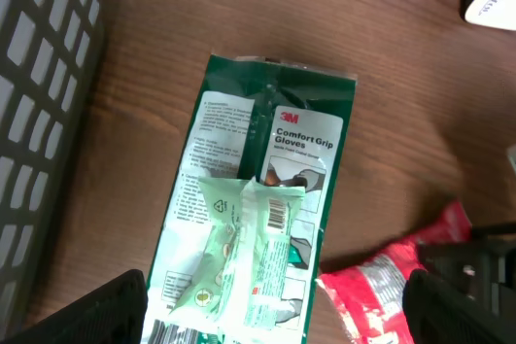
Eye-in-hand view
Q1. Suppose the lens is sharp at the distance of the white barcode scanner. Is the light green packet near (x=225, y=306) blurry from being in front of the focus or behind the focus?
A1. in front of the focus

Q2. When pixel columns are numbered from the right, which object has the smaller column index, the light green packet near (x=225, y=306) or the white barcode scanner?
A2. the white barcode scanner

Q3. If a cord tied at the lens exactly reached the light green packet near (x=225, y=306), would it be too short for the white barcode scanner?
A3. yes

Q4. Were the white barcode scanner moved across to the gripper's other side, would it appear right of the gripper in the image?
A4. no

